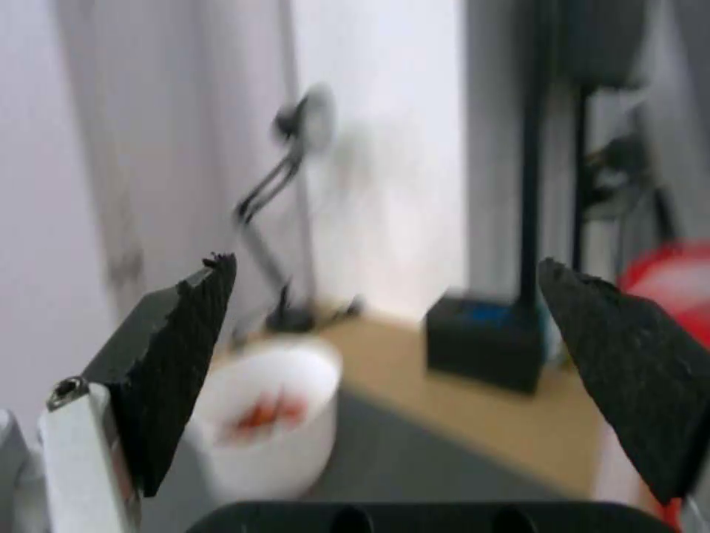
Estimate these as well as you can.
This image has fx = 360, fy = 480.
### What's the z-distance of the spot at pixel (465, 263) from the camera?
0.81 meters

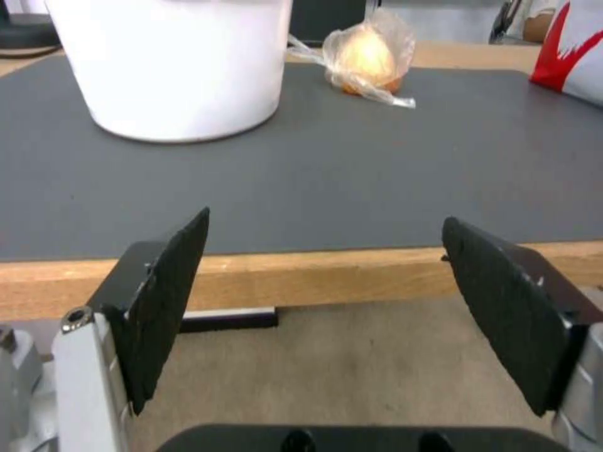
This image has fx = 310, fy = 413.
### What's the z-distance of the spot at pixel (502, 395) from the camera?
0.97 meters

